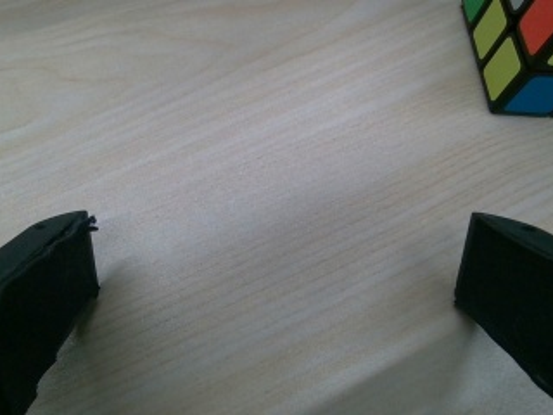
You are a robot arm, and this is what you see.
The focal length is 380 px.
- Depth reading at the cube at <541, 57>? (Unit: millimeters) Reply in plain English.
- It's roughly 112 mm from the lens.
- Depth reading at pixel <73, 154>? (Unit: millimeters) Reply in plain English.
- It's roughly 111 mm from the lens.
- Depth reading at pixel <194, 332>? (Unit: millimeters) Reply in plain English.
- It's roughly 92 mm from the lens.
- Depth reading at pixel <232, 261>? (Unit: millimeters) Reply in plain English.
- It's roughly 100 mm from the lens.
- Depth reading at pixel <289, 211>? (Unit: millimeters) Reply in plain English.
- It's roughly 108 mm from the lens.
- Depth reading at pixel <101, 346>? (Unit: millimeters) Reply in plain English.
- It's roughly 89 mm from the lens.
